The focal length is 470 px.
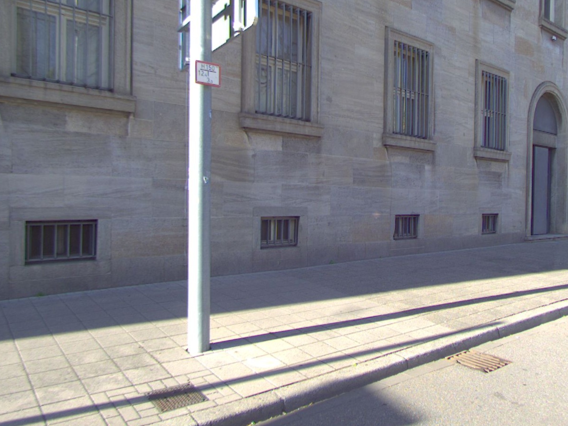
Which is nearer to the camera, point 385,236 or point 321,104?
point 321,104

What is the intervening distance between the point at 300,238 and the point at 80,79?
13.7 feet

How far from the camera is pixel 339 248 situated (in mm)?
8980

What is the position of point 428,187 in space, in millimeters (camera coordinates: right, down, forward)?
(3305, -548, 10414)

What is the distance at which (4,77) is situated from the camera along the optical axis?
5847mm

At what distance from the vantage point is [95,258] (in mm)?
6651

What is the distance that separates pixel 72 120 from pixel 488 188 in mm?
9747

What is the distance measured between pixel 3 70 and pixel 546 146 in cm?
1419

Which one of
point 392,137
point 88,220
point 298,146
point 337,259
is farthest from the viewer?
point 392,137

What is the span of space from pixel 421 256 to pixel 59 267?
662 cm

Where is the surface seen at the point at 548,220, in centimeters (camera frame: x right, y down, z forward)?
(851, 22, 1423)

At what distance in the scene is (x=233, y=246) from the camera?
774 cm

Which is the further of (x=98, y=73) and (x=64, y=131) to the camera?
(x=98, y=73)

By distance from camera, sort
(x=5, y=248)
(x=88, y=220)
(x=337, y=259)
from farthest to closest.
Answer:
(x=337, y=259), (x=88, y=220), (x=5, y=248)

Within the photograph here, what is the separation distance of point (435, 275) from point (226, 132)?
4143mm

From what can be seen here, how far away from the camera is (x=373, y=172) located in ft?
31.0

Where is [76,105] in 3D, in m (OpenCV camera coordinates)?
(-2.64, -1.34, 6.33)

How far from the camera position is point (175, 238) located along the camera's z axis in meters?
7.18

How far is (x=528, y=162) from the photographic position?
13.0m

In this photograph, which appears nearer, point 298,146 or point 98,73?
point 98,73

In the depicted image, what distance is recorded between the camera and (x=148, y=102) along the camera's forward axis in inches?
272

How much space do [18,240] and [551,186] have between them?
48.8 feet

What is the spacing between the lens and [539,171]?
13.8 m
